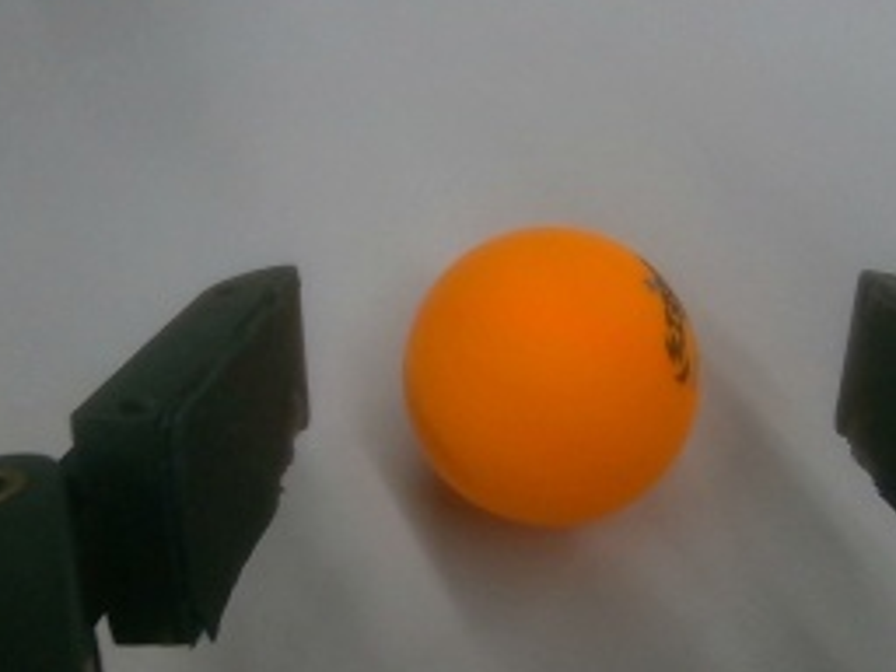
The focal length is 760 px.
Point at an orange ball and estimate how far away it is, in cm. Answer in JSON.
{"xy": [554, 372], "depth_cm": 9.3}
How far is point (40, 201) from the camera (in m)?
0.153
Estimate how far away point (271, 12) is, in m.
0.181
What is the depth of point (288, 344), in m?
0.089
